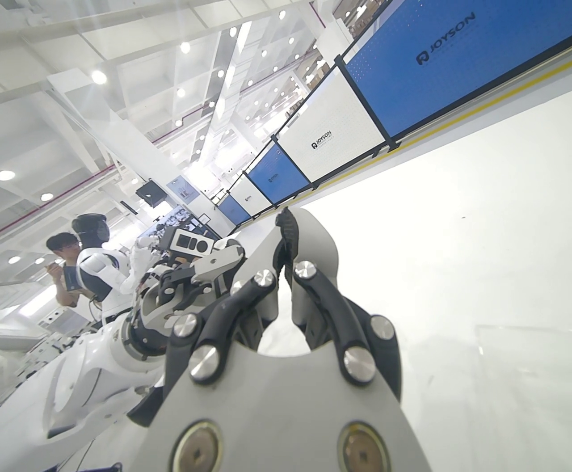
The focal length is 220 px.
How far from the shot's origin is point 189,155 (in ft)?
23.776

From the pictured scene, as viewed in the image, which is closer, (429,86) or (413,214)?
(413,214)

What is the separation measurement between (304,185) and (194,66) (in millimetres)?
5881

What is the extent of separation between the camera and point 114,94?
509.7 cm

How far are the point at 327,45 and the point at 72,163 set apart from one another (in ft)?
28.702

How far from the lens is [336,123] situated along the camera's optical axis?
2.362m

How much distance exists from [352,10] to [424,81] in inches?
300.12

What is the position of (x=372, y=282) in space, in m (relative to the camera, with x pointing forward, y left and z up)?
(0.262, -0.108, -0.075)

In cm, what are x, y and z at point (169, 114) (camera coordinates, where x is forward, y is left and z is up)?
(654.8, 396.7, 364.0)

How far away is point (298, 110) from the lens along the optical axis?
98.30 inches

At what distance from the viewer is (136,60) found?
4847 millimetres

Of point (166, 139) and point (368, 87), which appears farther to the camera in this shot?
point (166, 139)

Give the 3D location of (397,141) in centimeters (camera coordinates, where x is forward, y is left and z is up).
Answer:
(218.0, -116.5, 90.5)

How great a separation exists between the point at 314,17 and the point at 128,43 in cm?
539.4

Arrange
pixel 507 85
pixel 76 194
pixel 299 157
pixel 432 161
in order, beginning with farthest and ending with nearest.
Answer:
1. pixel 76 194
2. pixel 299 157
3. pixel 507 85
4. pixel 432 161

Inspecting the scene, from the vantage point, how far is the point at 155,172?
4991 mm

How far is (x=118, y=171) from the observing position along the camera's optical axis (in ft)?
21.557

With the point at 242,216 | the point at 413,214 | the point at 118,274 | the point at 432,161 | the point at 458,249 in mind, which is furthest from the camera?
the point at 242,216

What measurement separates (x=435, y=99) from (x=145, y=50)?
6.297m

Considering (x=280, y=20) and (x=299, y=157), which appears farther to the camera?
(x=280, y=20)

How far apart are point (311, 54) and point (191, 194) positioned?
6.625 metres

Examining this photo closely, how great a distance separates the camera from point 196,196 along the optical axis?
16.743 ft

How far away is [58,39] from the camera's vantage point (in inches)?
148.49
